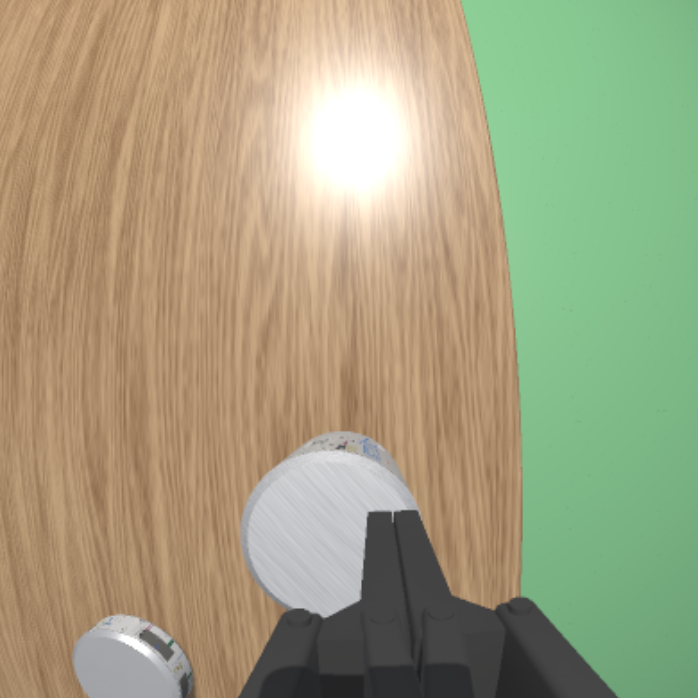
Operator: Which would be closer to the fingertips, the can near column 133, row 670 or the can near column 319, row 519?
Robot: The can near column 319, row 519.
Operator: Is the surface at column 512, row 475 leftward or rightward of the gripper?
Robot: Right.
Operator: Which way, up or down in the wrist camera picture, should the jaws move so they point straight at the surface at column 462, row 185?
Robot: Up.
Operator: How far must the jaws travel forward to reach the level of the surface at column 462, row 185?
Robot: 17.7 centimetres.
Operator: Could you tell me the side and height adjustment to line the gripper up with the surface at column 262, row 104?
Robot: 8.3 centimetres left and 22.9 centimetres up.
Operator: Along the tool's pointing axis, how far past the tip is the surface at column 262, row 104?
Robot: 18.8 centimetres.
